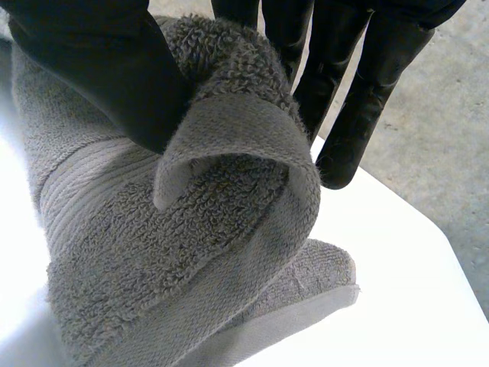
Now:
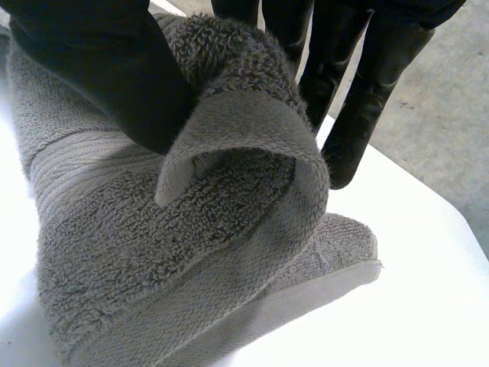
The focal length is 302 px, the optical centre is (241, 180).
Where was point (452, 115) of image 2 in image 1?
[434, 138]
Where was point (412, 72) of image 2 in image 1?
[395, 95]
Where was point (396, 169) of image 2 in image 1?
[380, 188]
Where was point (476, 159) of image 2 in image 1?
[456, 180]
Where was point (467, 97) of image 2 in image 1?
[447, 121]
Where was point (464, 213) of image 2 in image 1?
[446, 232]
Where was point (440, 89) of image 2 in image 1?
[422, 113]
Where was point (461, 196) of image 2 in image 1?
[443, 215]
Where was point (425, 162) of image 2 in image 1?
[408, 182]
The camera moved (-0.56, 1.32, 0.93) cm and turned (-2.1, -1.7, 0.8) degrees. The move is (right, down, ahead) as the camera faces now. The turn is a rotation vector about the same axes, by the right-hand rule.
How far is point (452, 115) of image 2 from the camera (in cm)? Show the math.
Same point in image 1: (434, 138)
Lens distortion: small
Without the rotation = (434, 138) rotated by (2.1, 1.7, -0.8) degrees = (447, 123)
Shift in y = 123 - 115 = 8 px, too small to triangulate
Depth by eye ~ 60.2 cm
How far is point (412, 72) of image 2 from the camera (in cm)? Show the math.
Same point in image 1: (395, 95)
Lens distortion: small
Without the rotation = (395, 95) rotated by (2.1, 1.7, -0.8) degrees = (407, 79)
Shift in y = 79 - 72 = 7 px, too small to triangulate
Depth by eye ~ 60.4 cm
